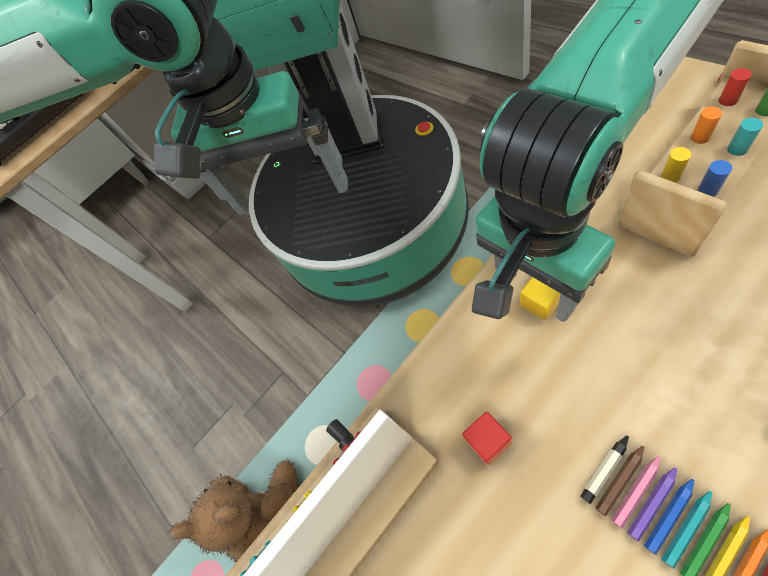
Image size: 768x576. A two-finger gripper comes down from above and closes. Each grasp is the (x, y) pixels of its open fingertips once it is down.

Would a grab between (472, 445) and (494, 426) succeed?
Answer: No

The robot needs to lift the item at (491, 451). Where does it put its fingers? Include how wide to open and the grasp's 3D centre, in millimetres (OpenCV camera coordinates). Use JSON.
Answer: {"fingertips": [[468, 458], [507, 422]], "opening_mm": 62, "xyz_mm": [122, 179, 518]}

